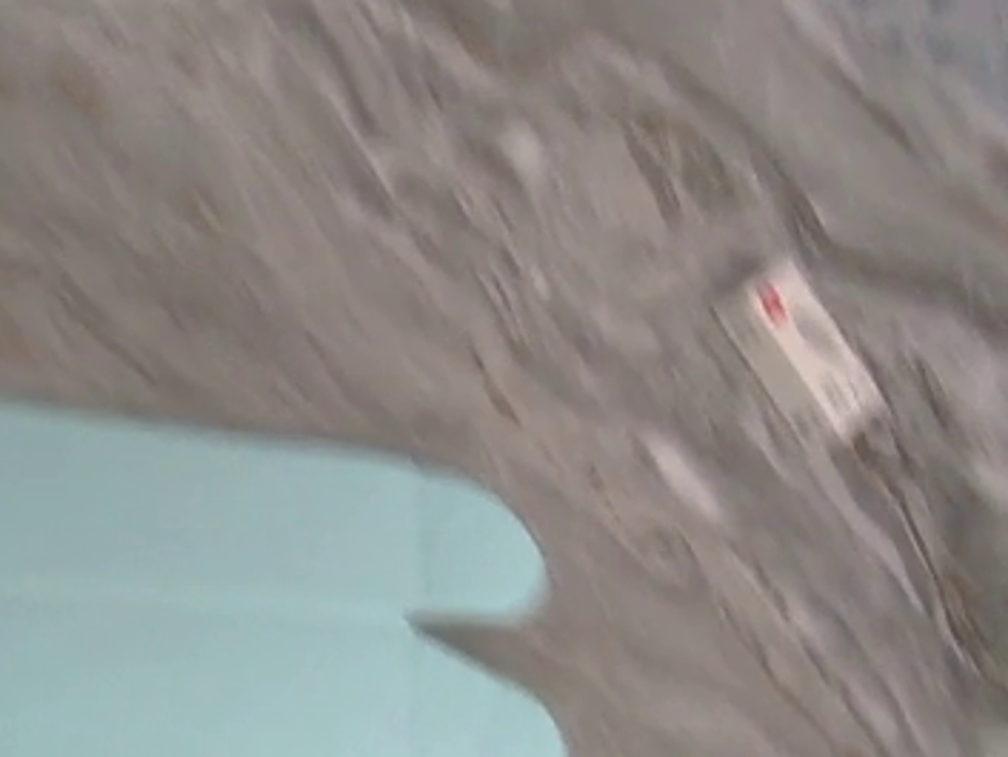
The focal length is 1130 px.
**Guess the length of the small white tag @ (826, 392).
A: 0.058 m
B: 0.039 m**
A: 0.058 m

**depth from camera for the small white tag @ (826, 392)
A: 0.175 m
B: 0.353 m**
B: 0.353 m

